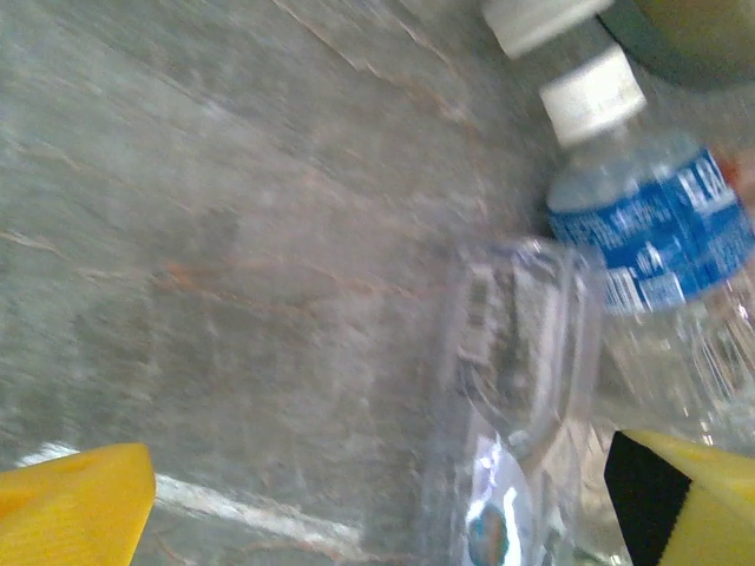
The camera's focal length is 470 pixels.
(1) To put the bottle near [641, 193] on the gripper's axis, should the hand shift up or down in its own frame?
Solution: Up
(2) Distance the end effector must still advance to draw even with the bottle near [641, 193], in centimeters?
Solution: 8.7 cm
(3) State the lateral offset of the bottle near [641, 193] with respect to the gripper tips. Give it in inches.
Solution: 3.5 in right
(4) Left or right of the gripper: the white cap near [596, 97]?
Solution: Right
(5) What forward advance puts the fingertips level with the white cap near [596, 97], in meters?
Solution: 0.104 m
